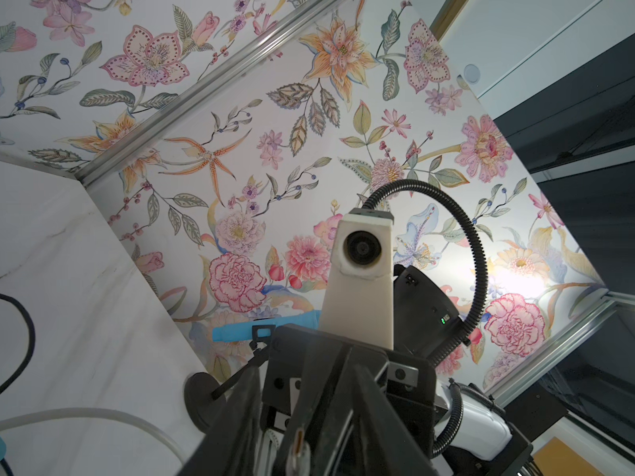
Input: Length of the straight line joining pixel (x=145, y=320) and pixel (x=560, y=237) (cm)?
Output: 102.1
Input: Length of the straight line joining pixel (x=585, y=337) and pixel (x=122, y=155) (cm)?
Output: 124.8
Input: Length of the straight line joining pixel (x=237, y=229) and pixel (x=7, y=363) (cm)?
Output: 44.9
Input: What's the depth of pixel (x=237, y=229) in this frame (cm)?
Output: 68.5
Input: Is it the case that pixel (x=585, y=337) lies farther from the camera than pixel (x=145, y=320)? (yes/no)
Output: Yes.
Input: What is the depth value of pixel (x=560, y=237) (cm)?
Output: 73.5
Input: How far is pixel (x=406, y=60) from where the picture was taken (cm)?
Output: 71.6
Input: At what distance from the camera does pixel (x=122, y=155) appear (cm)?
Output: 65.0
